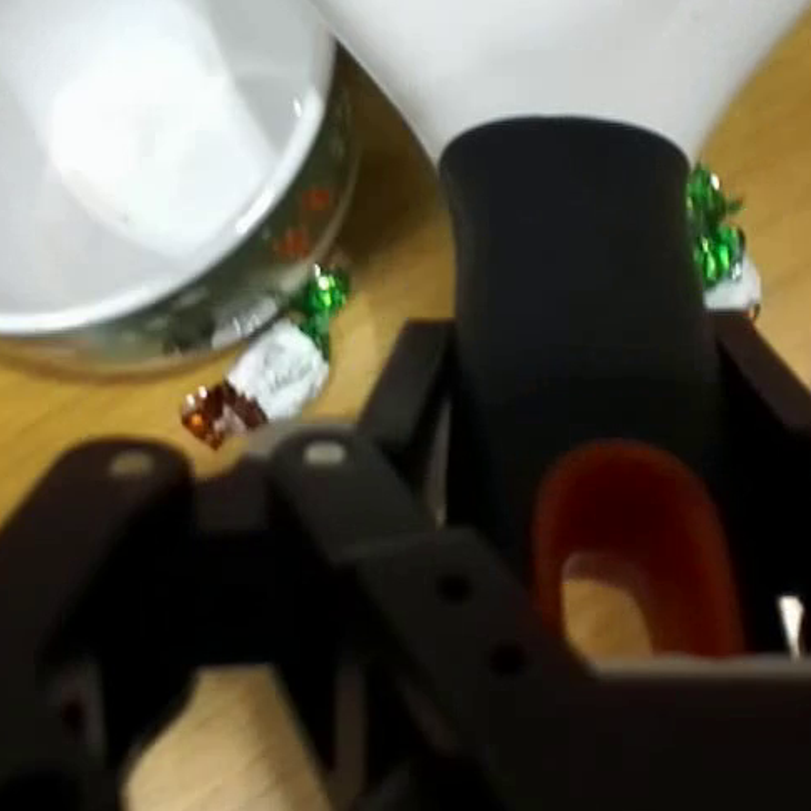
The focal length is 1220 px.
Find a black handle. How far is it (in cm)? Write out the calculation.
Location: (584, 336)
Opposite edges: (456, 348), (713, 343)
Apparent size = sqrt((713 - 456)^2 + (348 - 343)^2) = 257 px
Physical size: about 3.1 cm
Distance = focal length * physical size / apparent size = 1220 * 3.1 / 257 = 14.7 cm
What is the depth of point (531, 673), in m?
0.09
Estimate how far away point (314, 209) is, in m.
0.26
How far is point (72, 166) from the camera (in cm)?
32.7
